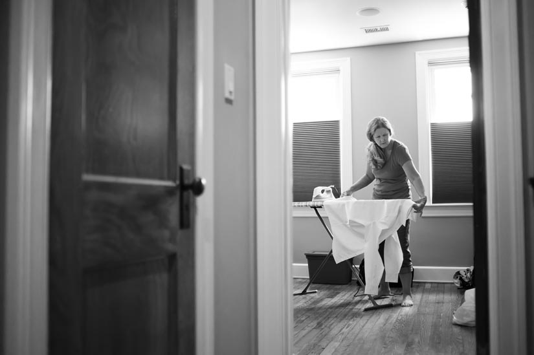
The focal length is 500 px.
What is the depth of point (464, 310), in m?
3.16
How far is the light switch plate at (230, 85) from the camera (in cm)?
164.2
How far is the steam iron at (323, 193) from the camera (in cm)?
434.0
